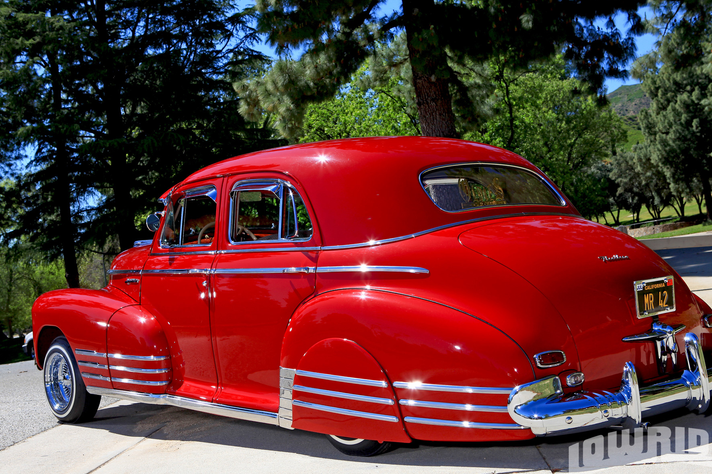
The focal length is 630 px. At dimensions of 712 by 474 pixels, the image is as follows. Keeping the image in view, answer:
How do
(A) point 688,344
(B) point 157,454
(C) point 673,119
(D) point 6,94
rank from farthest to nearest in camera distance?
(C) point 673,119 > (D) point 6,94 > (B) point 157,454 > (A) point 688,344

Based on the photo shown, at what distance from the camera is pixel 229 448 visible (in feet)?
15.0

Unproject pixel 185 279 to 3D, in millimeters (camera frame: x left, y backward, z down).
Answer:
(1285, -4768, 317)

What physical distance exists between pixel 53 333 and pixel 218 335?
95.1 inches

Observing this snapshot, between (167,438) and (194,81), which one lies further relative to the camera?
(194,81)

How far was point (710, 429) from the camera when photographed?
12.3 ft

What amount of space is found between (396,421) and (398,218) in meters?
1.17

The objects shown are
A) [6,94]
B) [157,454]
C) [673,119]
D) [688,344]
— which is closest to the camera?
[688,344]

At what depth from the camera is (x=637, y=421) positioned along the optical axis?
3168 millimetres

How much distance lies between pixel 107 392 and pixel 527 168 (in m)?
3.82

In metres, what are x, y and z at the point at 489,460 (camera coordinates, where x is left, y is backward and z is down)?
(-0.79, -3.70, 1.32)

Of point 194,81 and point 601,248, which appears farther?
point 194,81

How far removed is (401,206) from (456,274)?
648 millimetres

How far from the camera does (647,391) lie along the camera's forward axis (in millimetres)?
3246

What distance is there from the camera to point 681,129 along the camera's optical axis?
48.0 m

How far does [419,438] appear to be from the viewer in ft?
11.1

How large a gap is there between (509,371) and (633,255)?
120 centimetres

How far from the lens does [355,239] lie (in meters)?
3.83

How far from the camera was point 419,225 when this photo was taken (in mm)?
3760

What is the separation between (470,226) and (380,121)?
28.2 meters

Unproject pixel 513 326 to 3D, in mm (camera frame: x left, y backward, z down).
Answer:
(-799, -3166, 452)

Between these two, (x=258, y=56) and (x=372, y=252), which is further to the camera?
(x=258, y=56)

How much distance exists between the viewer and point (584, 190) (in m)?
41.9
